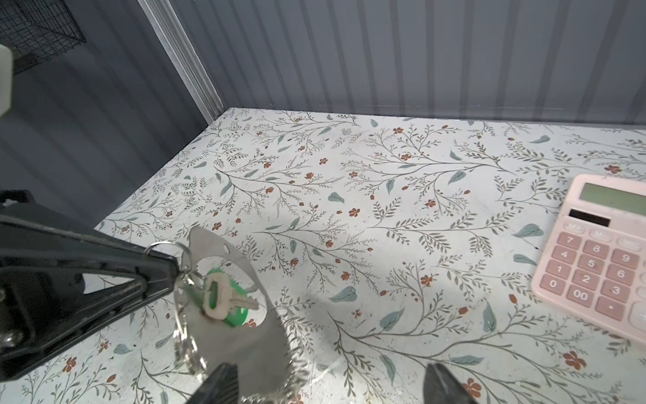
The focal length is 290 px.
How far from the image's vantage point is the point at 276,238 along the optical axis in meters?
0.443

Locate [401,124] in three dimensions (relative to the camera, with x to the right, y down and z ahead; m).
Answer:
(0.147, -0.135, 0.547)

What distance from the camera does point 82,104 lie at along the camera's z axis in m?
0.625

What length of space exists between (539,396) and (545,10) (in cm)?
43.2

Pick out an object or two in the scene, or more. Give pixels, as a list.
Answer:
- keyring (254, 354)
- green-headed key (237, 316)

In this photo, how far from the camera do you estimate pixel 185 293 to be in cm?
15.9

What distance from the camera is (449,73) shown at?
0.500 m

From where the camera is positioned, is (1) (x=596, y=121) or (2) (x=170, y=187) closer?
(1) (x=596, y=121)

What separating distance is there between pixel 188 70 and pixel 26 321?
0.778 meters

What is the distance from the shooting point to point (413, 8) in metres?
0.463

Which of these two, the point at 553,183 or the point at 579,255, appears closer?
the point at 579,255

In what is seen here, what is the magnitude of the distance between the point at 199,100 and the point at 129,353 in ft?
2.107

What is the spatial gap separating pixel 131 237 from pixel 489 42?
672 millimetres

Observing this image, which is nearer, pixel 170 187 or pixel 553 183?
pixel 553 183

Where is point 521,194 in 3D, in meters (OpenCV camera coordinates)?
(0.256, -0.008, 0.371)

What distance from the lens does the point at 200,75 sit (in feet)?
2.633

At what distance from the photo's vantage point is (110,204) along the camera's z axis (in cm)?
68.9

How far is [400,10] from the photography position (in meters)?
0.474
